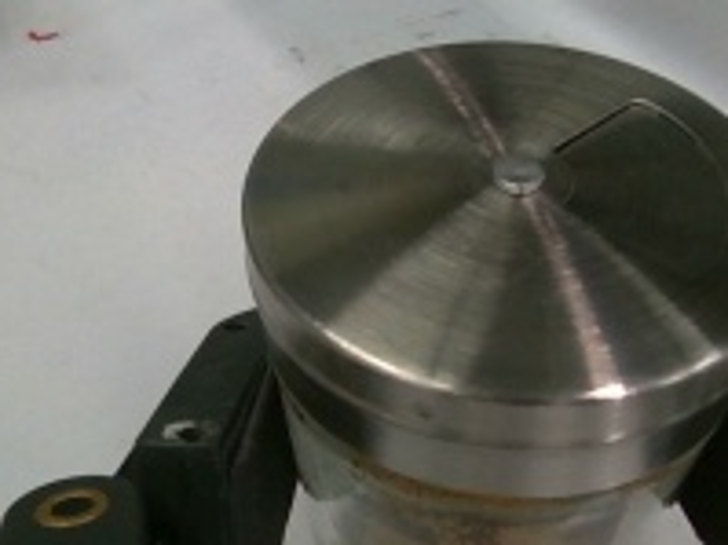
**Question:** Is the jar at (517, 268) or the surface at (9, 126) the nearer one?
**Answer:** The jar at (517, 268)

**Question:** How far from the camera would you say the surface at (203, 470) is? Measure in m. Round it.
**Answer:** 0.07 m

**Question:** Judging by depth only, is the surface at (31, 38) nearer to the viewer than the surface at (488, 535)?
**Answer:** No

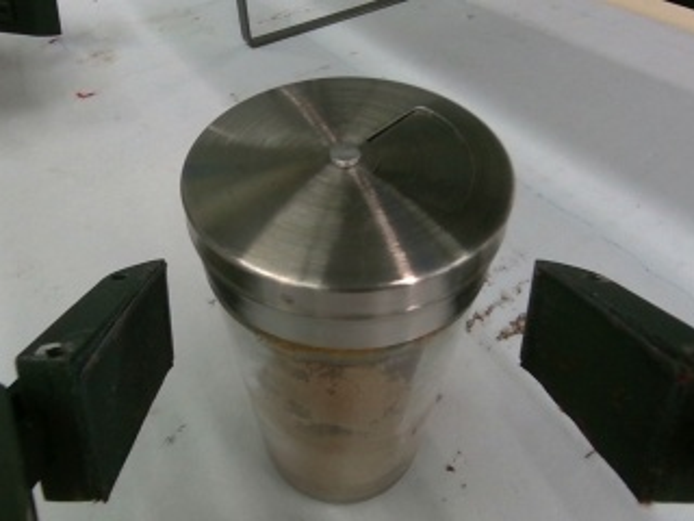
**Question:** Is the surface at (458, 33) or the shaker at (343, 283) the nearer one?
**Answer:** The shaker at (343, 283)

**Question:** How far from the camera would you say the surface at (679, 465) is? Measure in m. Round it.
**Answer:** 0.07 m

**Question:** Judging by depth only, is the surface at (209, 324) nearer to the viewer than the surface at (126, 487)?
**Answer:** No

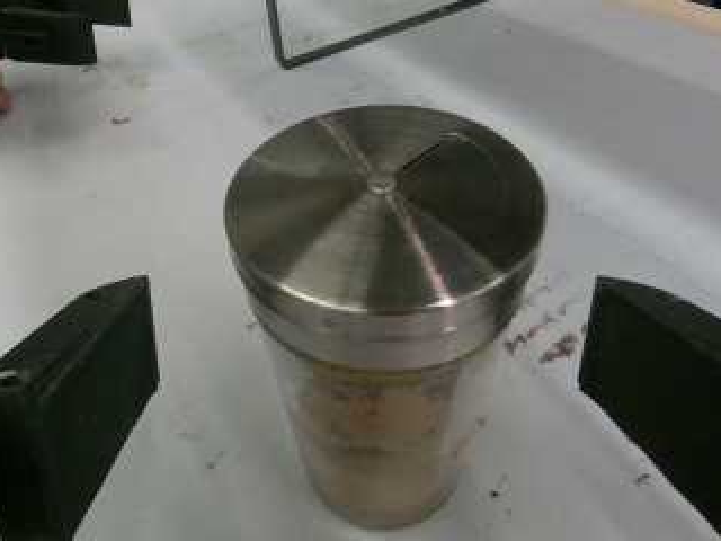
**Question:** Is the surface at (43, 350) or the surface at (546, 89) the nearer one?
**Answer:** The surface at (43, 350)

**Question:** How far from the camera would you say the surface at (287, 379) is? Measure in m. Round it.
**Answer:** 0.09 m

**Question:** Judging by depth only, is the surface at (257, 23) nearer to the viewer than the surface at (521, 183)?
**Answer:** No

